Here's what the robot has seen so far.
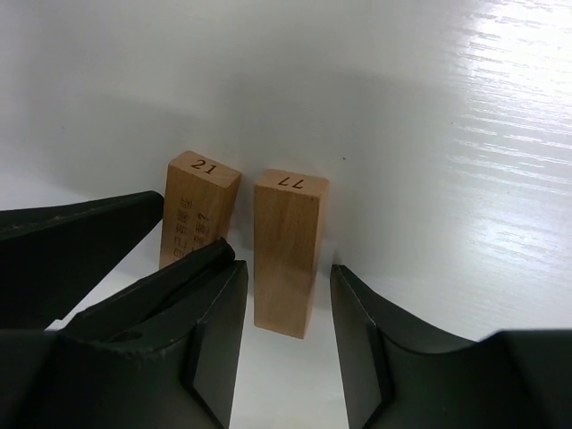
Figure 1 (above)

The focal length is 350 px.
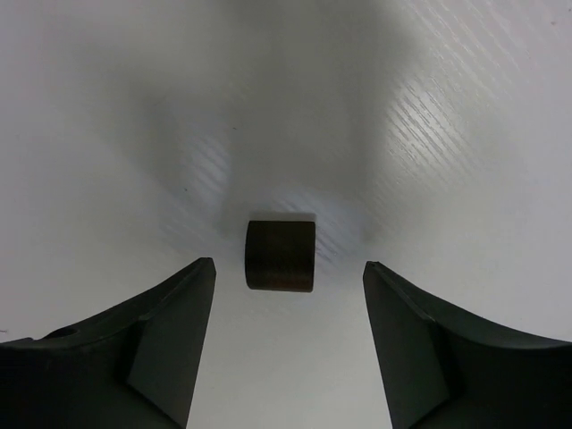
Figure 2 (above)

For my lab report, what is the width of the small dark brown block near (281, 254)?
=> 3.0 centimetres
